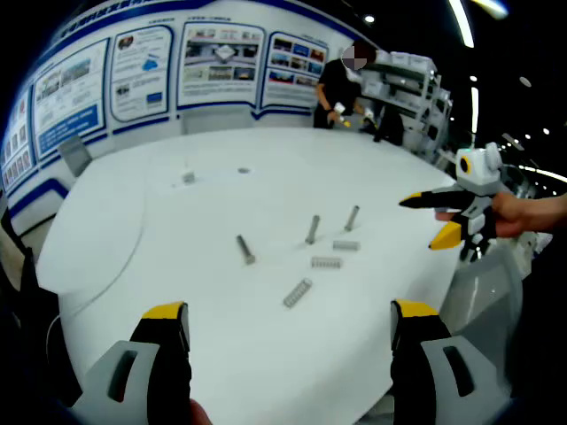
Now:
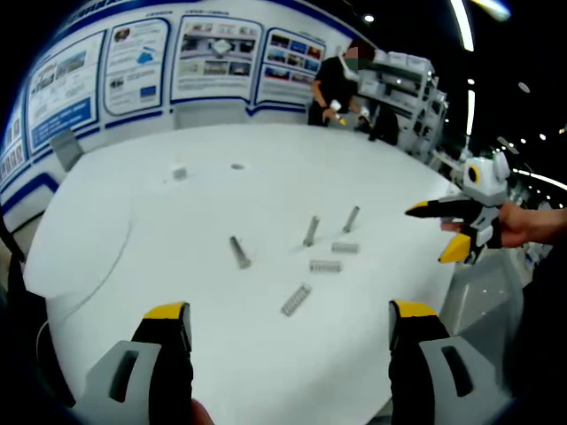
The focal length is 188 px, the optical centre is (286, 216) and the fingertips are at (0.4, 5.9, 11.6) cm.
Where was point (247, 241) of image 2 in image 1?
[251, 239]
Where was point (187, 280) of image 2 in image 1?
[194, 278]
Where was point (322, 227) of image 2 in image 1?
[323, 226]
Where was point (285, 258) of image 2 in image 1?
[288, 256]
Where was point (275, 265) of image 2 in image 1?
[278, 261]
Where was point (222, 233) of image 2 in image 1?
[228, 233]
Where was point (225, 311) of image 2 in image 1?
[229, 305]
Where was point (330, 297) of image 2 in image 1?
[330, 292]
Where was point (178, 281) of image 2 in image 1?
[185, 278]
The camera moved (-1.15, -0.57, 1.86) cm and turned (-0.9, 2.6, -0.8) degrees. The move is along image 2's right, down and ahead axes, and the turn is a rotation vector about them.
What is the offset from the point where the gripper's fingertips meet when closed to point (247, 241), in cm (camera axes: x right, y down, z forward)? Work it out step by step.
Same point in image 1: (251, 239)
Lens distortion: small
Corrected for the turn = (251, 239) rotated by (0.9, -2.6, 0.8) degrees = (242, 236)
Parallax in x = 242 - 247 = -5 px, too small to triangulate
Depth: about 30.6 cm
Right of the camera: about -6.6 cm
Down from the camera: about 4.1 cm
From the fingertips = (right, down, depth) - fingertips = (-6.6, 4.1, 30.6) - (0.4, 5.9, 11.6) = (-7.0, -1.8, 19.0) cm
Between the fingers? no
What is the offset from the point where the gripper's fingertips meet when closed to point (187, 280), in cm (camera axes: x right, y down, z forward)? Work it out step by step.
Same point in image 1: (194, 278)
Lens distortion: too large to triangulate
Depth: about 22.6 cm
Right of the camera: about -13.9 cm
Down from the camera: about 8.8 cm
From the fingertips = (right, down, depth) - fingertips = (-13.9, 8.8, 22.6) - (0.4, 5.9, 11.6) = (-14.3, 2.9, 11.0) cm
Between the fingers? no
